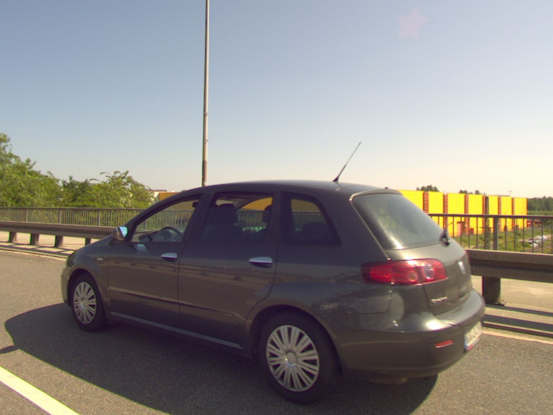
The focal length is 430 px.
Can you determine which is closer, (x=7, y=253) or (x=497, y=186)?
(x=497, y=186)

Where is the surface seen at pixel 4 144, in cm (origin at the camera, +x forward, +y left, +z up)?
(3466, 2296, 518)

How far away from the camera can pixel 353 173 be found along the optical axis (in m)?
3.27

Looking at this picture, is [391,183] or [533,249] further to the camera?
[391,183]

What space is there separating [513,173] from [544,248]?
2.20 ft

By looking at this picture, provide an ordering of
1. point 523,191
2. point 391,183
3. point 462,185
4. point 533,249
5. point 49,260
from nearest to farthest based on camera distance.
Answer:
1. point 533,249
2. point 523,191
3. point 462,185
4. point 391,183
5. point 49,260

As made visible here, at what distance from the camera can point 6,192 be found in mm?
32776

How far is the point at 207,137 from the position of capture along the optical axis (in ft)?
41.3

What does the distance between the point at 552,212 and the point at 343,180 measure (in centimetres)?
121

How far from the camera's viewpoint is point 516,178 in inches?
102

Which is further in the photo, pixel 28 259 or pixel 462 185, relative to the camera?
pixel 28 259

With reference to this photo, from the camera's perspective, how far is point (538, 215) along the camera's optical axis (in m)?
2.39

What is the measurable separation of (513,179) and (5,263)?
424 inches

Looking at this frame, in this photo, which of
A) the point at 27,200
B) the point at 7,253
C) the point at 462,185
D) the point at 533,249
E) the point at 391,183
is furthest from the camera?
the point at 27,200

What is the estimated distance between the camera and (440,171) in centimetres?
311

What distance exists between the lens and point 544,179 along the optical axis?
8.64ft

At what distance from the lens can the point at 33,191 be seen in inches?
1375

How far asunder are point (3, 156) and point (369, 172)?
1512 inches

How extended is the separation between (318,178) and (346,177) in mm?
352

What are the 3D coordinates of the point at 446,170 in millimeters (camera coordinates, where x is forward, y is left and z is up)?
(2902, -1103, 237)

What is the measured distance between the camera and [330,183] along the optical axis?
10.3 feet

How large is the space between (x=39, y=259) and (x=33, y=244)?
109 inches

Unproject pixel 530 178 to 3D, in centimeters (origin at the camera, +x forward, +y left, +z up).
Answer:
(263, -148, 17)
